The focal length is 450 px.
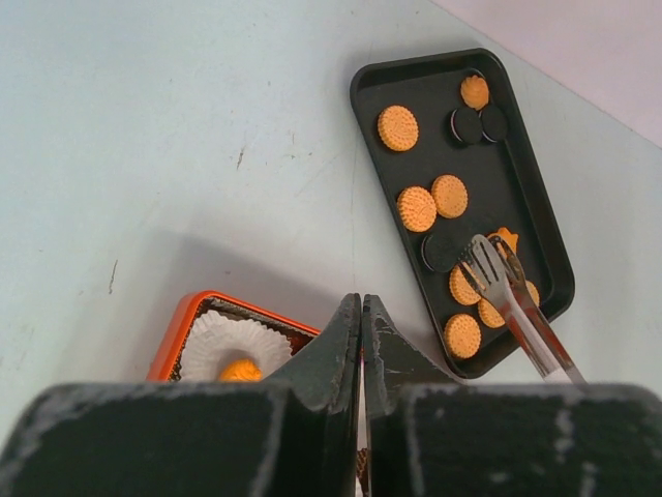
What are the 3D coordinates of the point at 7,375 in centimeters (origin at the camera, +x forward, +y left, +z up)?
(30.7, 21.1, -8.3)

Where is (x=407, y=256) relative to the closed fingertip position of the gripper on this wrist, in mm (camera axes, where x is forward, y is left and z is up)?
(315, -70, 10)

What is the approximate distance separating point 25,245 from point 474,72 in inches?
19.36

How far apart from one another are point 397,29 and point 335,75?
108 millimetres

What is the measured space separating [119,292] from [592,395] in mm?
357

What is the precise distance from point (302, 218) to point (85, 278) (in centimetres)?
17.8

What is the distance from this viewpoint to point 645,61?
21.61 inches

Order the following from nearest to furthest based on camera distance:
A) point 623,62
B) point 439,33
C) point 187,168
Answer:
point 187,168 < point 439,33 < point 623,62

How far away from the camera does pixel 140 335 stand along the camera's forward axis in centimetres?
34.4

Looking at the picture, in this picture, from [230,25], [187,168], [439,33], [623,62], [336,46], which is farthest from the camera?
[623,62]

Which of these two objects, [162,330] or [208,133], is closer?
[162,330]

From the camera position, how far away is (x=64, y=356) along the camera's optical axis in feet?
1.054

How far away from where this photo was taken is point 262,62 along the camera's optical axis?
414 millimetres

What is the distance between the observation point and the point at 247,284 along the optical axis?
38.5cm

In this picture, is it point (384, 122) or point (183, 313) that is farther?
point (384, 122)

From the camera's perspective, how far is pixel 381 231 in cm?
45.3

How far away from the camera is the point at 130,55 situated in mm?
364

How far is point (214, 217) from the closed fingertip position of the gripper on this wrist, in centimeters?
25.8

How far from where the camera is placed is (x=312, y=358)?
0.091m

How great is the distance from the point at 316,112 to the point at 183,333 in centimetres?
24.4

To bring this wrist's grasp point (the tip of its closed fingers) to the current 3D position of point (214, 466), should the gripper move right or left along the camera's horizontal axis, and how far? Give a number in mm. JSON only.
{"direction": "left", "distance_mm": 18}

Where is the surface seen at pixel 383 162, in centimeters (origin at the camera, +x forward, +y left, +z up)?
(46.4, -5.6, 9.1)

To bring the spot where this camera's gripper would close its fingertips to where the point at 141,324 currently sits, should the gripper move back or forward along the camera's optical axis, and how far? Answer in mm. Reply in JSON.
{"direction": "forward", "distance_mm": 196}

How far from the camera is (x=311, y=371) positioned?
8.4 cm

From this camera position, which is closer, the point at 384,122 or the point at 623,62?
the point at 384,122

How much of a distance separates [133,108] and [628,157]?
72.2 centimetres

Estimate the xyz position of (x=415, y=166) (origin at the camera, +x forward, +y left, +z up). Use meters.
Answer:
(0.483, -0.093, 0.090)
